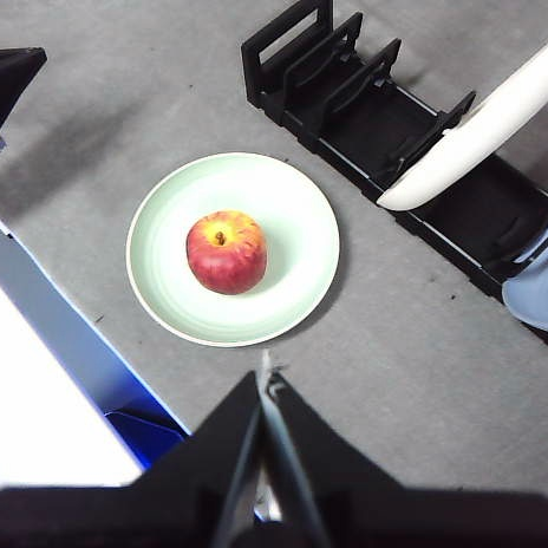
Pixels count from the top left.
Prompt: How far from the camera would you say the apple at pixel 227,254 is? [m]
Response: The apple at pixel 227,254 sits about 0.446 metres away.

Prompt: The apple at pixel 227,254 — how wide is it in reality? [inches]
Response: I'd put it at 2.7 inches.

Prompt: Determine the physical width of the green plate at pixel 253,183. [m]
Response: 0.198 metres or so.

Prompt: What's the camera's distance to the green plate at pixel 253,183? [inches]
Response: The camera is 21.2 inches from the green plate at pixel 253,183.

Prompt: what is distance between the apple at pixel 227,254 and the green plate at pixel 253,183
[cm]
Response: About 12.1 centimetres, straight-line.

